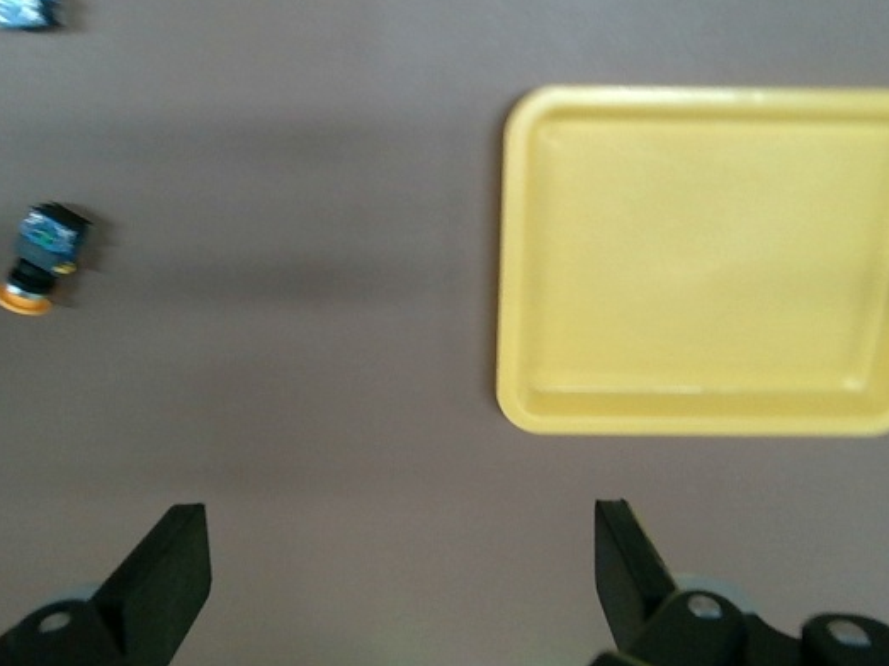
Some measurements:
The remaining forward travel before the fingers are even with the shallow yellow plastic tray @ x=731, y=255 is 34.5 cm.
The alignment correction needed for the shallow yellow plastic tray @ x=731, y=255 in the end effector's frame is 23.4 cm to the right and 3.4 cm up.
